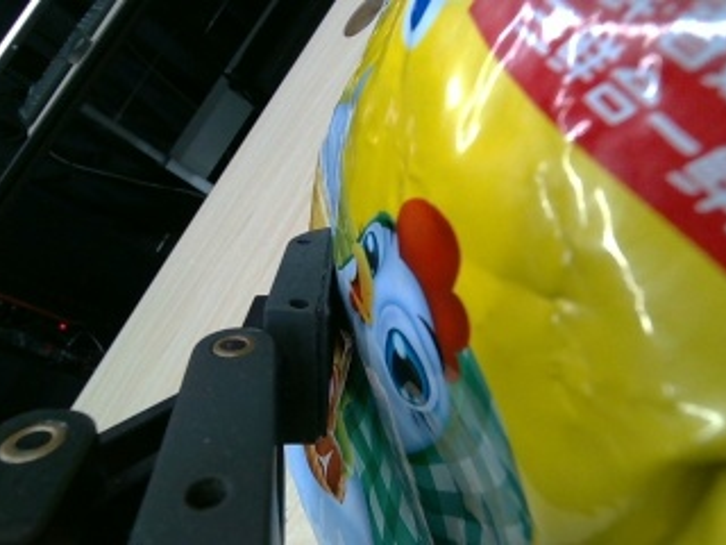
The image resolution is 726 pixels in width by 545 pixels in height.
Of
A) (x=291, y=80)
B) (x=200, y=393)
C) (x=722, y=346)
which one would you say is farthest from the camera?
(x=291, y=80)

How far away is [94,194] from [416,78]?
197.6cm

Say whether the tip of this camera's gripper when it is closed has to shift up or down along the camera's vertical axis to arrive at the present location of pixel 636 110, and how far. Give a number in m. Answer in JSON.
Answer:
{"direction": "up", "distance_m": 0.017}

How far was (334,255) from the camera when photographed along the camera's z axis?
10.0 centimetres

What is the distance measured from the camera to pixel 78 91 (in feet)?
3.677

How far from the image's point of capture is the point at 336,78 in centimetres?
42.8

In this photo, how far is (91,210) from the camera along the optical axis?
71.54 inches

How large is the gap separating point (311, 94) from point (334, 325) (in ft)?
1.279

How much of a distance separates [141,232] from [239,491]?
2.107m

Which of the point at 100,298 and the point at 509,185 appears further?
the point at 100,298

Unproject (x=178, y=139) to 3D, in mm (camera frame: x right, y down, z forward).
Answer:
(-608, -437, 1628)

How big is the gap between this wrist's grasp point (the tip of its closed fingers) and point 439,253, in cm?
4.9

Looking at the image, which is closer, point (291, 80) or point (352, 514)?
point (352, 514)

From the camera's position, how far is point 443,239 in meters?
0.062

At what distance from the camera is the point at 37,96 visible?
1.354 meters

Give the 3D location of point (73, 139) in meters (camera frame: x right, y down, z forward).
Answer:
(-0.960, -0.440, 1.640)

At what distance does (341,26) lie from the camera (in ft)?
1.561

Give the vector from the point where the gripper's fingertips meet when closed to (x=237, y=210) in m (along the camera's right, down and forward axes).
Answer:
(-0.123, -0.057, 0.325)

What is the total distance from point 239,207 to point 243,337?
372 mm

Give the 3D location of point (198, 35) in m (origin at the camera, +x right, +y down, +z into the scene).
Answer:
(-0.419, -0.604, 1.256)

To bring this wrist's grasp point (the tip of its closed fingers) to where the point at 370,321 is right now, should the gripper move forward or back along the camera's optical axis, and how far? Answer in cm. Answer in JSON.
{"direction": "back", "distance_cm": 3.3}

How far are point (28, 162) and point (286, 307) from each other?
1260mm

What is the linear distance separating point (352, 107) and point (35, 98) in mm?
1611

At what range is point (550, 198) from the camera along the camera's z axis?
5.1cm

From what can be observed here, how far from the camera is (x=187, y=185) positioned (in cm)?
175.7

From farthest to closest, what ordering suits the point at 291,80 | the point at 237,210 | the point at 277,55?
the point at 277,55
the point at 291,80
the point at 237,210

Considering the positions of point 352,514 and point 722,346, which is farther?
point 352,514
